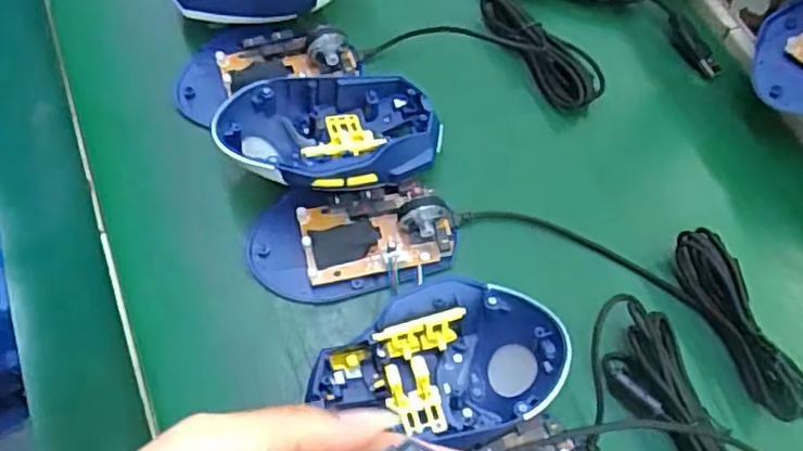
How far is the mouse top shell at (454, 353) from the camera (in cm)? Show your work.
Edges: (312, 366), (570, 366)
Real size ≈ 12.3 cm
Size in the image = 570 - 312 = 258 px
Focal length ≈ 680 px
Distance = focal length · real size / size in the image = 680 · 12.3 / 258 = 32.4 cm
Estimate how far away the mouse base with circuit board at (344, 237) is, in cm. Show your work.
Edges: (244, 249), (457, 241)
Real size ≈ 11.3 cm
Size in the image = √((457 - 244)² + (249 - 241)²) = 213 px
Distance = focal length · real size / size in the image = 680 · 11.3 / 213 = 36.1 cm
